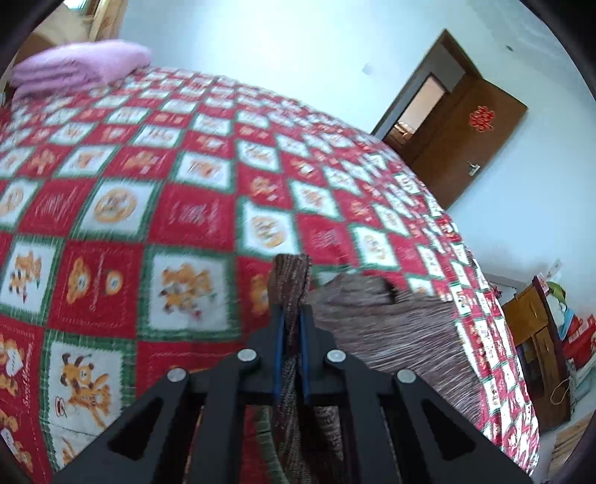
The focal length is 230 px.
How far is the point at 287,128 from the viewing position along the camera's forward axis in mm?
581

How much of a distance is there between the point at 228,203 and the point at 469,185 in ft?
8.05

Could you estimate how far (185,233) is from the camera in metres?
0.23

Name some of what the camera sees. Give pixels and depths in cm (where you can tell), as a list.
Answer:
- brown garment (391, 328): 26.8 cm
- folded pink blanket (75, 69)
- brown door (466, 138): 165.3 cm

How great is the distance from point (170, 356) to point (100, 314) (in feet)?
0.25

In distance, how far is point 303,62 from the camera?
4.366 ft

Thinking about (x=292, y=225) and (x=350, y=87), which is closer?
(x=292, y=225)

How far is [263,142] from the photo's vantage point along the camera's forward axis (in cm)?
45.6

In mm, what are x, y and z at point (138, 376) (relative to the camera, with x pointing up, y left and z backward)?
(-97, 121, -131)

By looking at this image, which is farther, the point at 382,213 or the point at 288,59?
the point at 288,59

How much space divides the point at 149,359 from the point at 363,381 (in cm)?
16.6

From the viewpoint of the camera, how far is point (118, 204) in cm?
20.8

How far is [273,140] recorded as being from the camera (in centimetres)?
48.3

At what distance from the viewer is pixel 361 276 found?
12.44 inches

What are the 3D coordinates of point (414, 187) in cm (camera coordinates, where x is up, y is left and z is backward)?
(26.3, -48.5, -77.6)

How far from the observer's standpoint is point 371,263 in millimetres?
349

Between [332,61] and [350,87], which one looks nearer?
[332,61]

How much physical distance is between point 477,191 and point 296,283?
2.46 meters
